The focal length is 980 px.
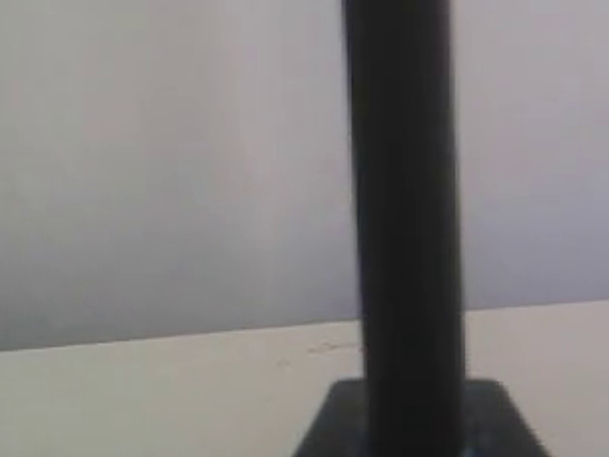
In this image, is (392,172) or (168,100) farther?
(168,100)

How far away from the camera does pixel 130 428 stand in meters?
0.676

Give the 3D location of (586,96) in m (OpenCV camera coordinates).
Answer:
(0.187, -0.088, 0.638)

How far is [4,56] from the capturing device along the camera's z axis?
736 millimetres

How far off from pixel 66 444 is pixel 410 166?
2.100 feet

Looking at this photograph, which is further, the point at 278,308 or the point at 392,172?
the point at 278,308

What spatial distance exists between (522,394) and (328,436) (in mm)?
505

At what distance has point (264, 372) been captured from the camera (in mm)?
685

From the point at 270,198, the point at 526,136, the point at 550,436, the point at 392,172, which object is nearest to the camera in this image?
the point at 392,172

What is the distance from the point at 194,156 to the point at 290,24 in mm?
134

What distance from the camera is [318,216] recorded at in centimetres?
73.9

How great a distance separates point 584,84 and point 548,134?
0.141ft

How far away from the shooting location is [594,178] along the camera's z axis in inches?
26.25

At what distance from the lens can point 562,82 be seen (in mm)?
637

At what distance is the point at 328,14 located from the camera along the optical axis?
0.652 m

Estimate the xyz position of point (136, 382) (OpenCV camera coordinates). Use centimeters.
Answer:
(-11.8, 10.9, 72.1)

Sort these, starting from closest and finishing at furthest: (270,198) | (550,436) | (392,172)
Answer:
(392,172) → (550,436) → (270,198)

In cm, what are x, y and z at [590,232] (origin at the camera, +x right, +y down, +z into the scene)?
(20.4, 0.3, 68.9)

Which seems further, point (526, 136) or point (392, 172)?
point (526, 136)

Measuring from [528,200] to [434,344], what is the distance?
62.0 cm

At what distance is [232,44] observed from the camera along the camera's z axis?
0.682 meters

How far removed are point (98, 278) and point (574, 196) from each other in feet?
1.280

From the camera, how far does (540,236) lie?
700 millimetres
